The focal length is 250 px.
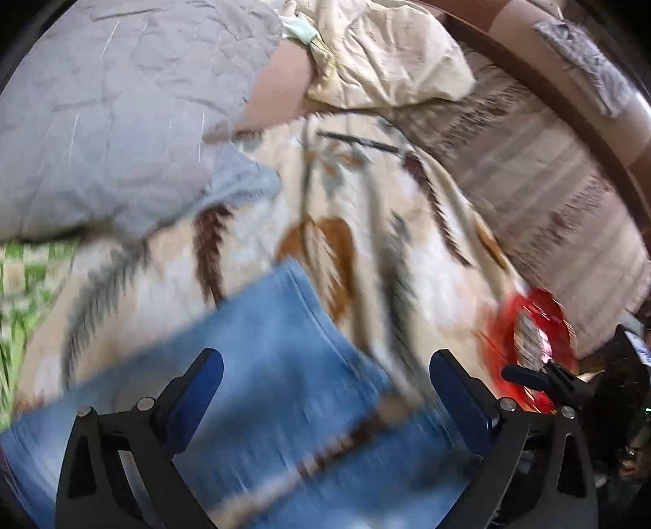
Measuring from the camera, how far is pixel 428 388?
0.18m

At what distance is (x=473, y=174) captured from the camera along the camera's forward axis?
1.302 feet

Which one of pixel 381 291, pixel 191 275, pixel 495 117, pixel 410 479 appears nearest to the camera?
pixel 410 479

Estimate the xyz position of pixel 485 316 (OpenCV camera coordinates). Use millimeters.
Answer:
(222, 69, 294)

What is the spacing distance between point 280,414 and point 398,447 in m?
0.10

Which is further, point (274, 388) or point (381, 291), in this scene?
point (381, 291)

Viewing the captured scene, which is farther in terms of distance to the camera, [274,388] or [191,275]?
[191,275]

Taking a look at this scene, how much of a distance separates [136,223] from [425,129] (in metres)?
0.52

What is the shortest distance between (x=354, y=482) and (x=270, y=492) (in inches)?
2.89

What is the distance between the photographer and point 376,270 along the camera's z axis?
10.96 inches

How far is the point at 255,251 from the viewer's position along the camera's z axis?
261 millimetres

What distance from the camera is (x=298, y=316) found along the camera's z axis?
22.1 centimetres

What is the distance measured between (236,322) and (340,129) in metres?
0.39

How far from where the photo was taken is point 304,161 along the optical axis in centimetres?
35.1

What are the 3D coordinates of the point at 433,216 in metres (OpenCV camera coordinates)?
(0.166, -0.076, 0.359)

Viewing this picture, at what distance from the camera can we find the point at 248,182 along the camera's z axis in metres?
0.30

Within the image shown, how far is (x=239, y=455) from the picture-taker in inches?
5.82

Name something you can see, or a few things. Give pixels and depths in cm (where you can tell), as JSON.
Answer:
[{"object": "grey quilted pillow", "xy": [122, 121]}, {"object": "blue pants", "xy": [280, 391], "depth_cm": 18.2}, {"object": "leaf-print fleece blanket", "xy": [411, 260]}]
